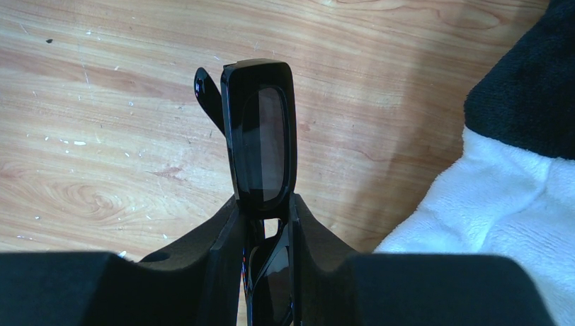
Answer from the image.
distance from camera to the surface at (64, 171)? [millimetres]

240 mm

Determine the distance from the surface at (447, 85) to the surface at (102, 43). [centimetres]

26 cm

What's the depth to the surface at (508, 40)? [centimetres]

22 cm

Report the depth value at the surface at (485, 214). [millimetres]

158 mm

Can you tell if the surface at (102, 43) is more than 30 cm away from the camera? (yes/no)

No

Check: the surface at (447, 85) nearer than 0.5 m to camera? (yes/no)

Yes

